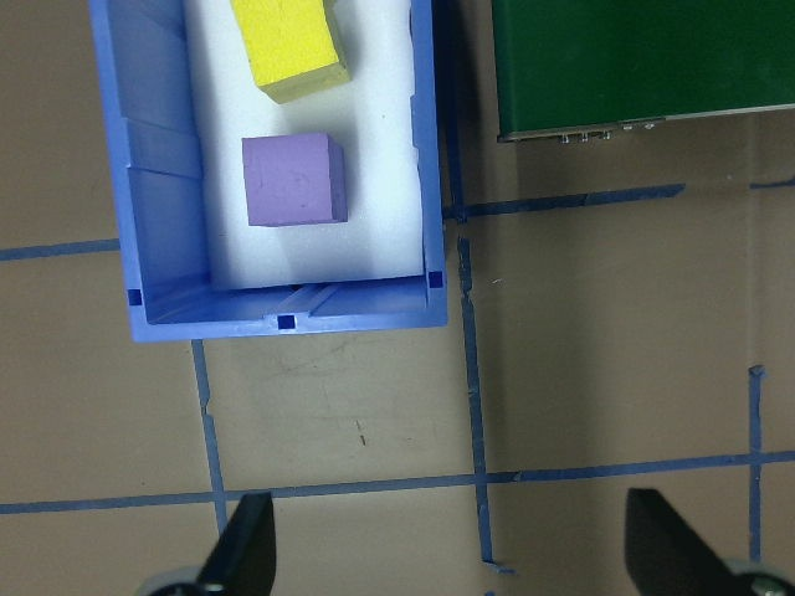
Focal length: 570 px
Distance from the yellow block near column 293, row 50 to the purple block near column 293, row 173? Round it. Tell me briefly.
I'd say 8 cm.
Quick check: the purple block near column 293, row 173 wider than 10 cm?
no
